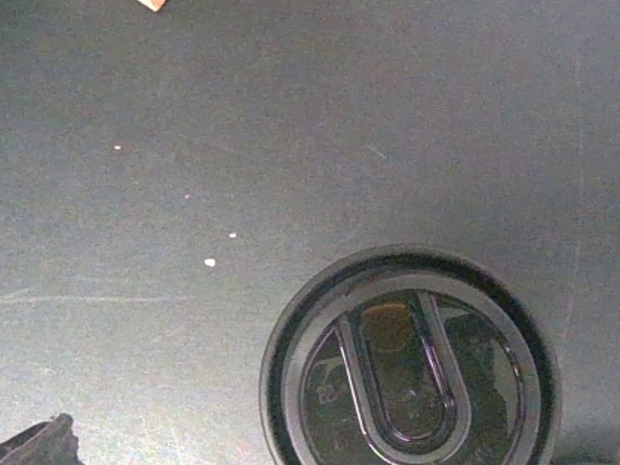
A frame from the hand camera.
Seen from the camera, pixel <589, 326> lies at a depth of 269 mm.
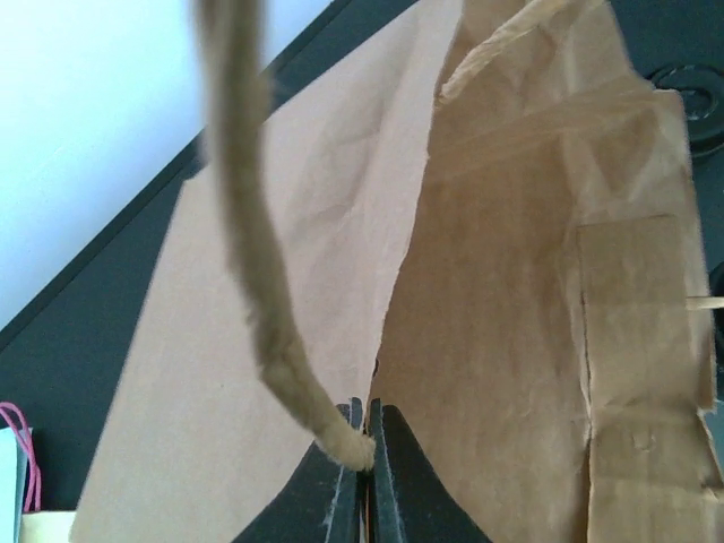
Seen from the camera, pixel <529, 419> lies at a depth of 149 mm.
